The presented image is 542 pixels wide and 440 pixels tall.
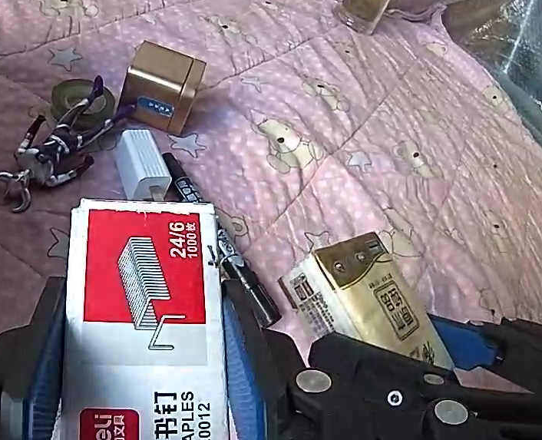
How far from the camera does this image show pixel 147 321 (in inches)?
4.10

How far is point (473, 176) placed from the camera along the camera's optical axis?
0.526 m

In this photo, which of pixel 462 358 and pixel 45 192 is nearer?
pixel 462 358

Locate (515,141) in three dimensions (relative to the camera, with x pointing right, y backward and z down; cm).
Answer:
(39.4, -66.9, -10.7)

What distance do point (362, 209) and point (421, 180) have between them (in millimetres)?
111

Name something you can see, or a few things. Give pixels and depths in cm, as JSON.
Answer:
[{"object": "pink quilt", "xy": [373, 125], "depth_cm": 48.3}]

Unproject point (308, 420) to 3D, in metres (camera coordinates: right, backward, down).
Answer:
(0.008, -0.081, 0.036)

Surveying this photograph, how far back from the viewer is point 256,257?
30.7 cm

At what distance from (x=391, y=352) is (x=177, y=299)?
0.083m

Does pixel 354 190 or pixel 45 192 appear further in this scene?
pixel 354 190

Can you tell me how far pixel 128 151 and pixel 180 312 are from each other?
0.647 feet

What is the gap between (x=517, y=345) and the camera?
17.9 cm

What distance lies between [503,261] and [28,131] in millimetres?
443

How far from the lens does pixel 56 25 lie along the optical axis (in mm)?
366

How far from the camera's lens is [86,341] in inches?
3.86

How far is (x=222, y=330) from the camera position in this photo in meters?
0.110

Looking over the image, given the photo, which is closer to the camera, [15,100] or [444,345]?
[444,345]

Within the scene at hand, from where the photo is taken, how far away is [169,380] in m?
0.101
